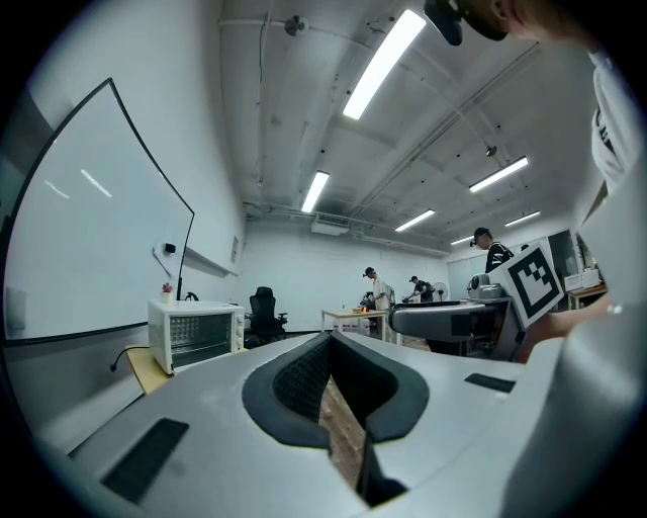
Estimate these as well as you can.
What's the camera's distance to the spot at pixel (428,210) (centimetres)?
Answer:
288
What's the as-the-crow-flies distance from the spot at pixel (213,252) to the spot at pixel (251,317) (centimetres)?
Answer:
111
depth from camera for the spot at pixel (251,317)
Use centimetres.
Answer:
212
